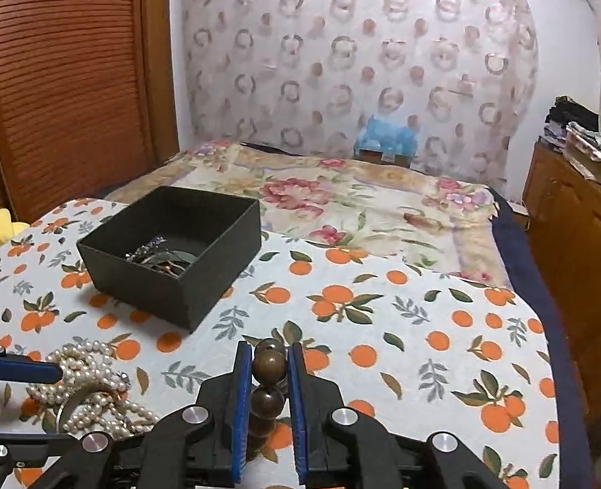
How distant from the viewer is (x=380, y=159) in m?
1.806

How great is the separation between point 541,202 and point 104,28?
233.8 cm

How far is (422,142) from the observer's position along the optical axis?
1897mm

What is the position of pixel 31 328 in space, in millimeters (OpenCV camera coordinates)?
(-255, 75, 223)

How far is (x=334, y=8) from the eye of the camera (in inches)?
63.27

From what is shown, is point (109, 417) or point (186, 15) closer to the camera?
point (109, 417)

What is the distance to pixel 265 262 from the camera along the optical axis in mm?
320

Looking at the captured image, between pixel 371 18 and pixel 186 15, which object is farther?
pixel 186 15

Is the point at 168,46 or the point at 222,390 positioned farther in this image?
the point at 168,46

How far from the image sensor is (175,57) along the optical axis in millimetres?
1935

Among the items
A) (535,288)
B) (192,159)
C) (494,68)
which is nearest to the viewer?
(535,288)

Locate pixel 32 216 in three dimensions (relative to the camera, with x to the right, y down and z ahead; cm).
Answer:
(-84.4, -11.4, 77.3)

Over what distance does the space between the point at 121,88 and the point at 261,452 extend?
135.5 centimetres

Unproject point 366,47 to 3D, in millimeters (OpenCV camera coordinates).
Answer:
(425, -1208, 1705)

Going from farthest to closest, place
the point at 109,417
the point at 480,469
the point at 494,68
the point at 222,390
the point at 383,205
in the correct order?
the point at 494,68
the point at 383,205
the point at 109,417
the point at 222,390
the point at 480,469

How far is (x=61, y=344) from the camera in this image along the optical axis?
215 mm

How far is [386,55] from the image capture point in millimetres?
1700

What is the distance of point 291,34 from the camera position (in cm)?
175.4

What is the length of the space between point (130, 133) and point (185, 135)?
1183mm

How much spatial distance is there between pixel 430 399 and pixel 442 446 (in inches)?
6.19

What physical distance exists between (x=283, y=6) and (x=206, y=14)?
1.784 ft

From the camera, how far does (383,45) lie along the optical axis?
1.667 m

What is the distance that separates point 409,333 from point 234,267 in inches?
6.39
